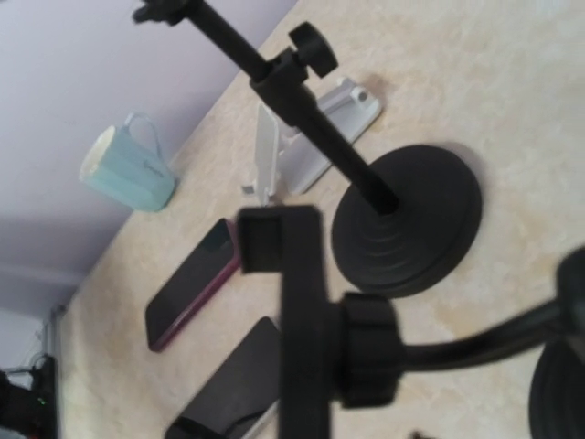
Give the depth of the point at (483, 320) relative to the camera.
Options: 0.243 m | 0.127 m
0.243 m
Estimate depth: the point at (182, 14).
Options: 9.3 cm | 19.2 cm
19.2 cm
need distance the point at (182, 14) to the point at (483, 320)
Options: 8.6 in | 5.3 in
8.6 in
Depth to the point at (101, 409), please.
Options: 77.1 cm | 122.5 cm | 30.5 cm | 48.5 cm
48.5 cm
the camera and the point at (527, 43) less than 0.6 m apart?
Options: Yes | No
Yes
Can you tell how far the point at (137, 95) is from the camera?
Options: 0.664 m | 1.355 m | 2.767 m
0.664 m
